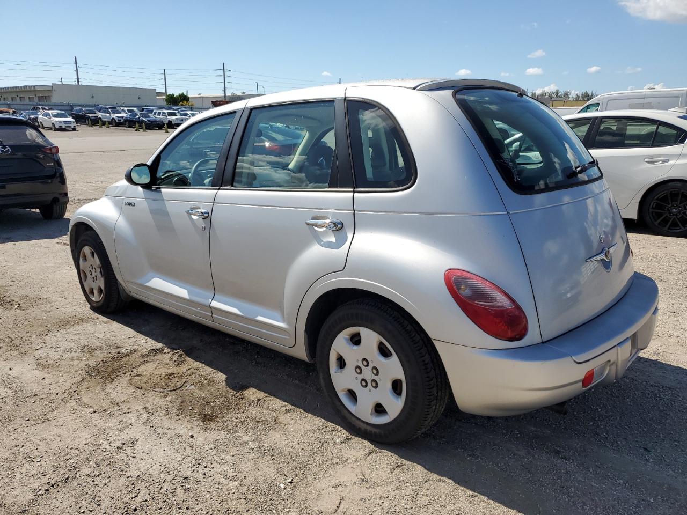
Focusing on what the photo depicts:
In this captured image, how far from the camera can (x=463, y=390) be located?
8.13ft

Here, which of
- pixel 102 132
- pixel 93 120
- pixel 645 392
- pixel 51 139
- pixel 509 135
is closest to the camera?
pixel 509 135

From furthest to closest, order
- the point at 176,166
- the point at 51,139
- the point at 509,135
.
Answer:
the point at 51,139, the point at 176,166, the point at 509,135

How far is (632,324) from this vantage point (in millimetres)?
2697

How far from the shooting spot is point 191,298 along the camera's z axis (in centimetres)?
375

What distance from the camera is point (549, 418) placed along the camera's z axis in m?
3.09

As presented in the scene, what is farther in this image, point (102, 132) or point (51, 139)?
point (102, 132)

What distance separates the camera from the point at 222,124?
3.69 m

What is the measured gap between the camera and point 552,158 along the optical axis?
9.53ft

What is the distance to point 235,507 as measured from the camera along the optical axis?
2.46 m

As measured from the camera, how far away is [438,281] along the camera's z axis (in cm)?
241

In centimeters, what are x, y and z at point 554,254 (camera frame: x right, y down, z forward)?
(96, -2, 248)

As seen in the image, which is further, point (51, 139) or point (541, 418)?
point (51, 139)

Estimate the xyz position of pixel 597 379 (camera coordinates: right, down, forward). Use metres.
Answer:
(1.18, 0.57, 2.53)

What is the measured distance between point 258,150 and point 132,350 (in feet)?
6.12

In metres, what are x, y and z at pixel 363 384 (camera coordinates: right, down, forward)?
(0.10, 0.66, 2.83)

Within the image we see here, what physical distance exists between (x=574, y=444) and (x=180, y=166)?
3.14 m

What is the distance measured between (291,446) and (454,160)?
1.70 meters

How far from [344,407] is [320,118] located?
1636 millimetres

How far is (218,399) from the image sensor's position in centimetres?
338

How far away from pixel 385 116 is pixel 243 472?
1.93 meters

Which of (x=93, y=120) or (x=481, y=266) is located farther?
(x=93, y=120)

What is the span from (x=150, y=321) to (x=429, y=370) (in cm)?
300
